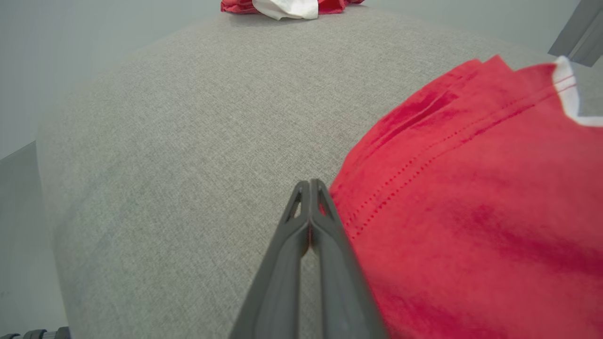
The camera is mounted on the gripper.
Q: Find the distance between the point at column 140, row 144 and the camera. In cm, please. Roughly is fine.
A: It's 20 centimeters away.
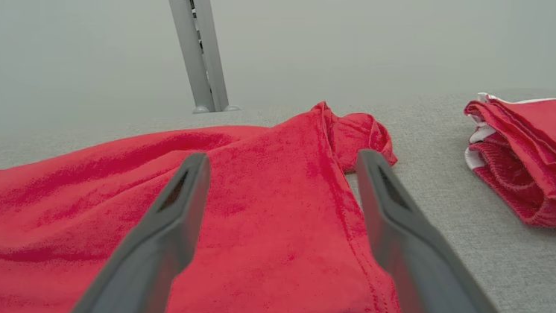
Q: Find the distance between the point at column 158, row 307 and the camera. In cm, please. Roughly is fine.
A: It's 7 centimeters away.
